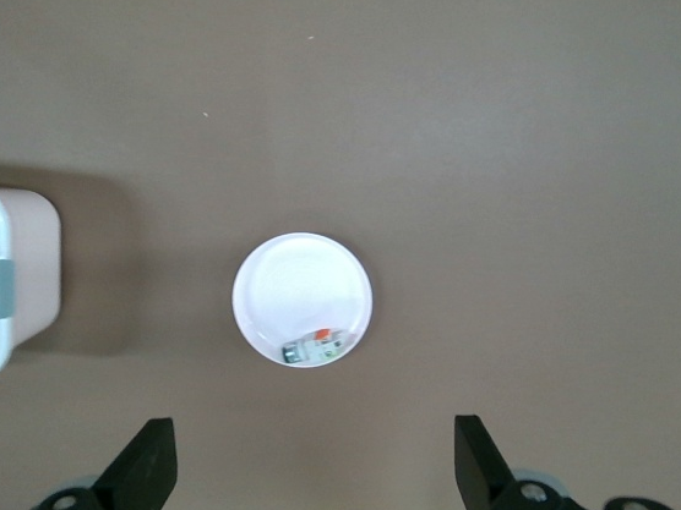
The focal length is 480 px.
From the camera's point of view, is the spot at 495,451 or the spot at 502,25 farther away?
Answer: spot at 502,25
Could you estimate how far the small green-and-white component at 316,347 is from the camera, in metres? Number only.
Answer: 0.622
Guess how far the pink plate at 301,281 is from the lens. Measure in metres. Number only.
Answer: 0.641
Along the viewing direction, how far away is the spot at 145,97, in metres? Number only.
Answer: 0.619
So how far away from us is the spot at 605,50 in this picture, in metres? Number only.
Answer: 0.579
